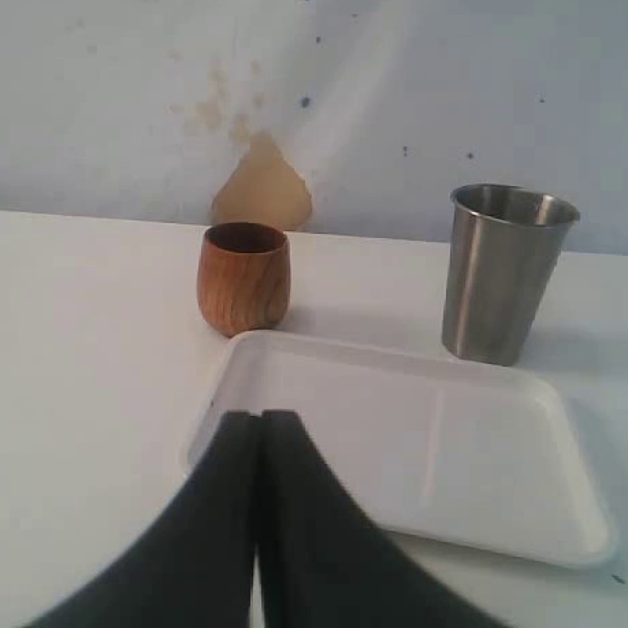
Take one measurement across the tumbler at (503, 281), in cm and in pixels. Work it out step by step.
Physical span ≈ 13.0 cm
Opposite edges: (490, 363), (518, 188)
Span in pixels = √((518 − 490)² + (363 − 188)²) = 177 px
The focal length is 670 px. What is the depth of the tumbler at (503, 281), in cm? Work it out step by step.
Distance from the camera = focal length × physical span / span in pixels = 670 × 13.0 / 177 = 49.2 cm
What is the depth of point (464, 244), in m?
0.464
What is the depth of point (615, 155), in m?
0.696
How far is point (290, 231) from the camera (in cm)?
78.3
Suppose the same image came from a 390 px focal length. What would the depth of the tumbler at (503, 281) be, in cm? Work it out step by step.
Distance from the camera = focal length × physical span / span in pixels = 390 × 13.0 / 177 = 28.6 cm
